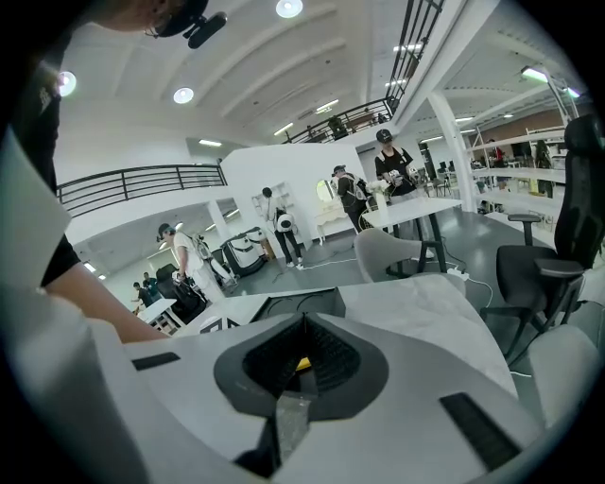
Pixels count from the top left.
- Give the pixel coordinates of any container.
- (285, 304)
